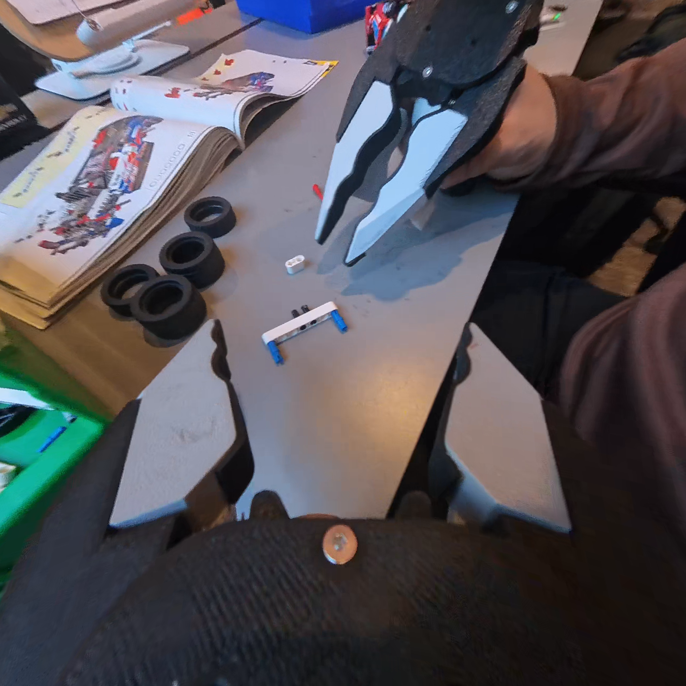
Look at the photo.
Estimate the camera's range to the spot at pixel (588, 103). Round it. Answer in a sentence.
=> The spot at pixel (588, 103) lies at roughly 0.20 m from the camera.
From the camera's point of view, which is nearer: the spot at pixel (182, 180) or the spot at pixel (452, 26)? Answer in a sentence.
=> Of the spot at pixel (182, 180) and the spot at pixel (452, 26), the camera is closer to the spot at pixel (452, 26).
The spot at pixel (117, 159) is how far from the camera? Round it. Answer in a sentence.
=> The distance between the camera and the spot at pixel (117, 159) comes out to 0.29 m.
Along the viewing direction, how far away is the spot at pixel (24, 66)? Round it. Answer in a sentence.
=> Relative to the camera, the spot at pixel (24, 66) sits at a depth of 0.59 m.
